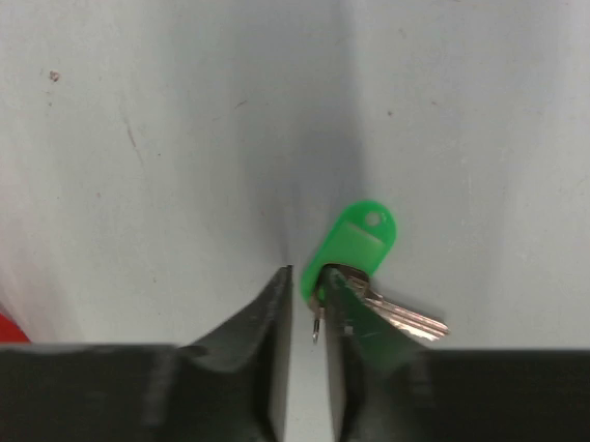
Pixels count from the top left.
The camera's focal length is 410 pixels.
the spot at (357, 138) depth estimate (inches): 5.6
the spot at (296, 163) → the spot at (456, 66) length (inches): 2.5
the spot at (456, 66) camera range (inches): 5.1
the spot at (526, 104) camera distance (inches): 5.1
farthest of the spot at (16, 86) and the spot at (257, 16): spot at (16, 86)
